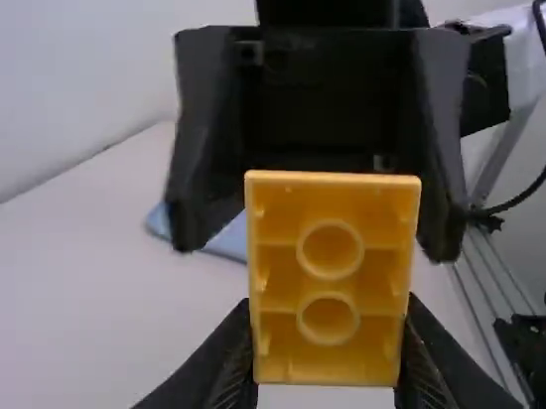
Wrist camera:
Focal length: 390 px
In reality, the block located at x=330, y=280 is 3.2 cm wide.
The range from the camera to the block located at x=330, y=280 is 7.7 cm.
